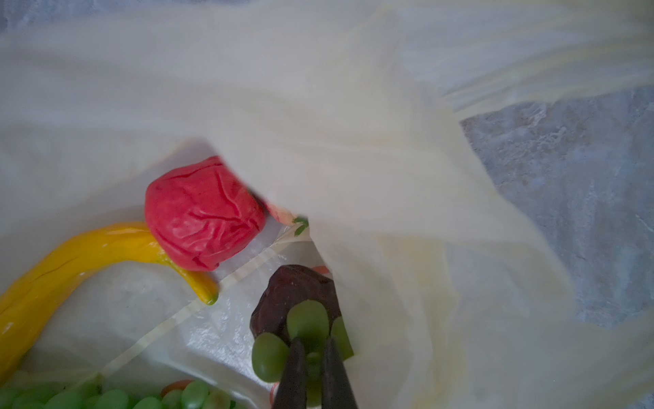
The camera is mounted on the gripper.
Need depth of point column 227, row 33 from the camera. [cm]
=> 20.6 centimeters.
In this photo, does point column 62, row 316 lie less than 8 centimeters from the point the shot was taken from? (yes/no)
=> No.
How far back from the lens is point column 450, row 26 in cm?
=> 21.2 centimeters.
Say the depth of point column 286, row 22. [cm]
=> 20.8 centimeters.
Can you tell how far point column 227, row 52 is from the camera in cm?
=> 20.4 centimeters.
